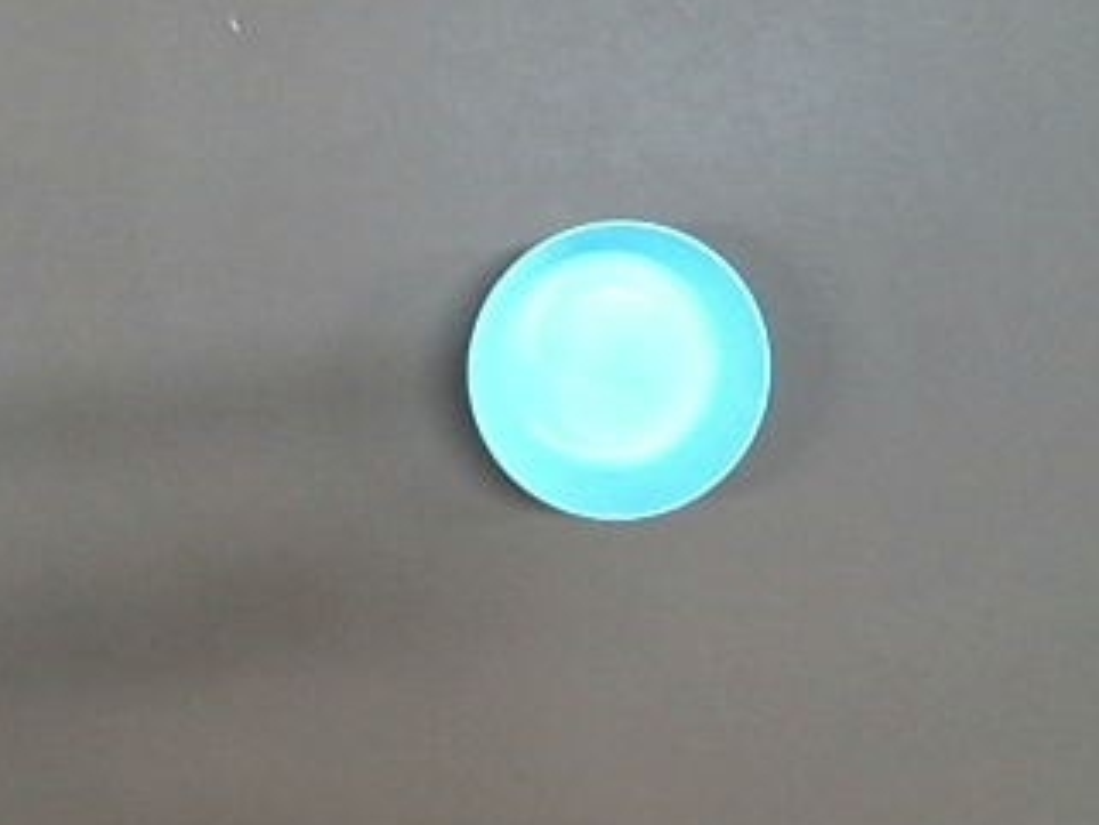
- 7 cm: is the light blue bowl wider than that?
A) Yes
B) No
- A
